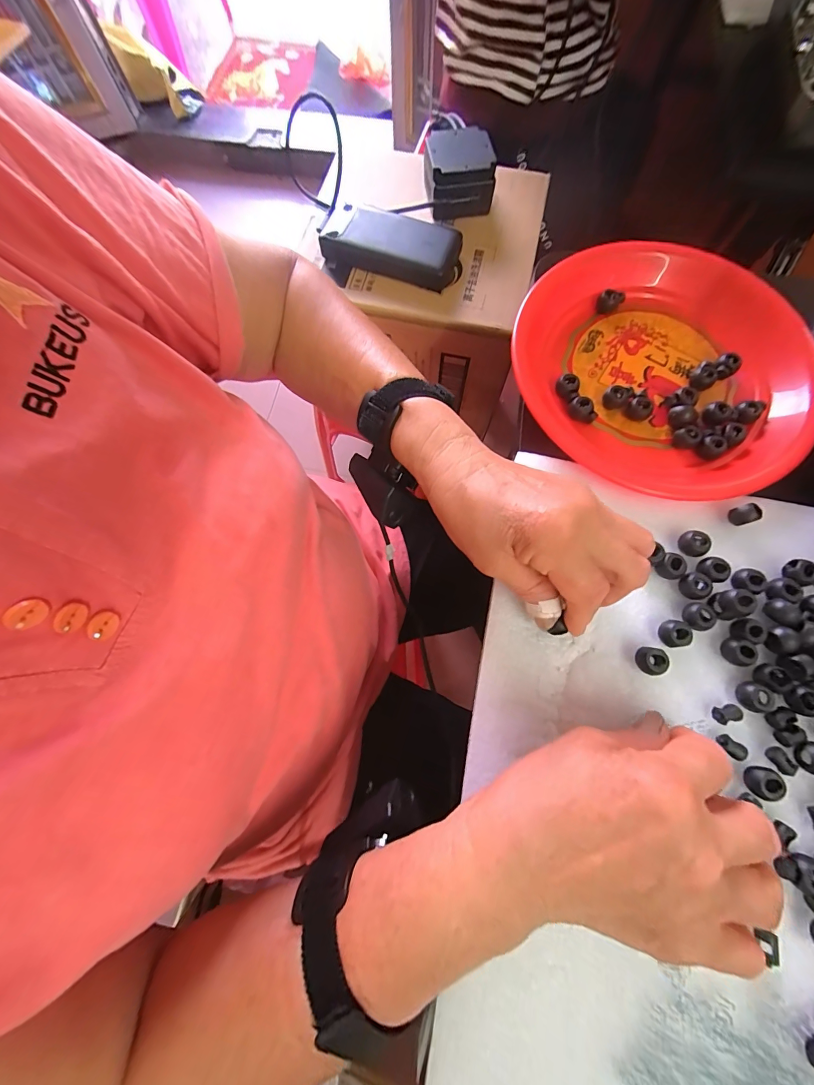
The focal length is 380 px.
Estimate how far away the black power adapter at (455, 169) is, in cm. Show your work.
Edges: (449, 128), (449, 222)
Real size ≈ 11.1 cm
Apparent size = 222 - 128 = 94 px
Distance = focal length * real size / apparent size = 380 * 11.1 / 94 = 44.9 cm
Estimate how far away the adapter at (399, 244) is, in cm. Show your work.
Edges: (318, 233), (460, 267)
Real size ≈ 17.2 cm
Apparent size = sqrt((460 - 318)^2 + (267 - 233)^2) = 146 px
Distance = focal length * real size / apparent size = 380 * 17.2 / 146 = 44.8 cm
